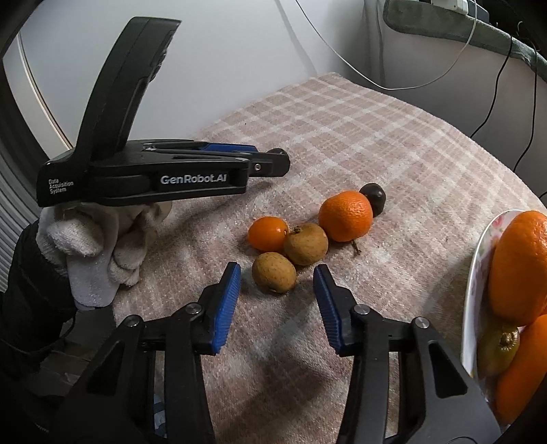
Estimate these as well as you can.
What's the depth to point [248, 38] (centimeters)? 24 centimeters
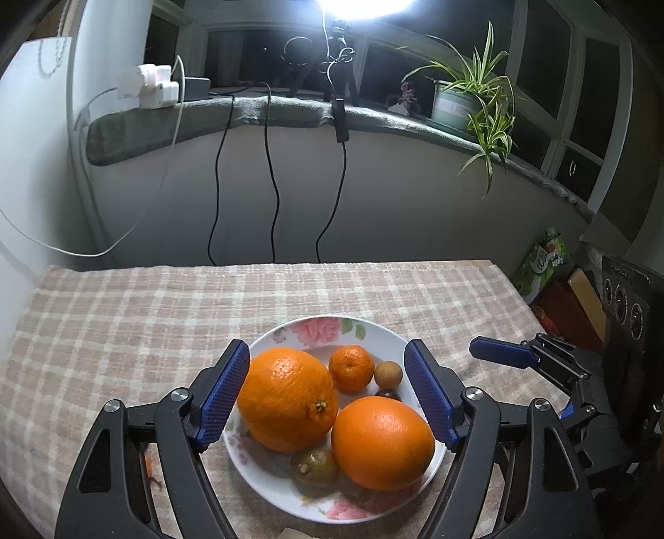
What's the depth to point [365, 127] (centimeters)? 35 centimeters
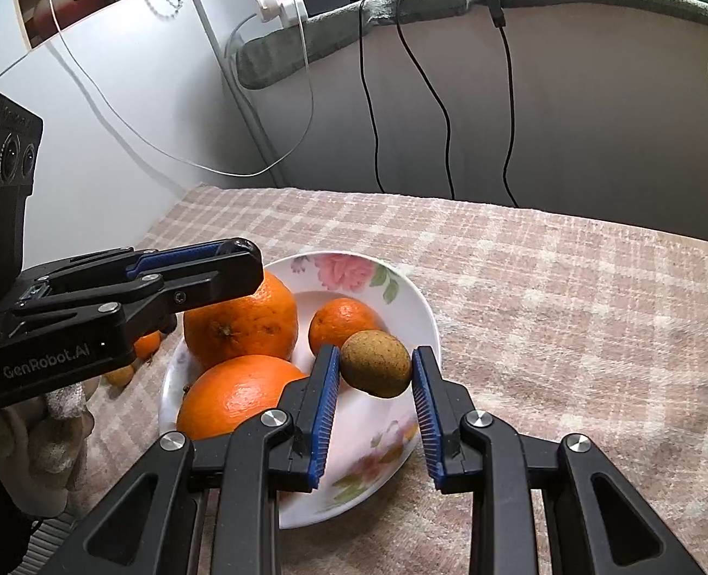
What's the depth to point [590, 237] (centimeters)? 20 centimeters
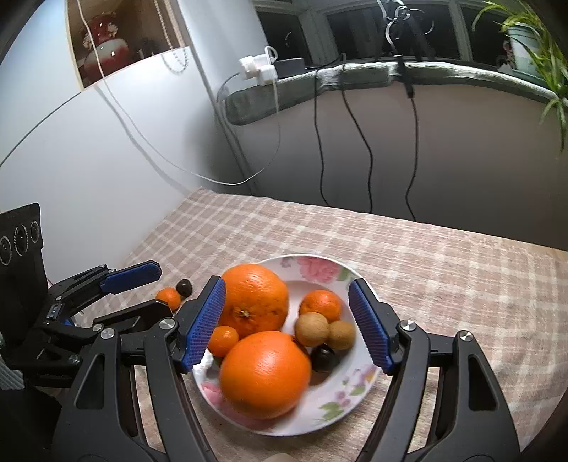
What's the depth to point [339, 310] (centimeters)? 17 centimeters
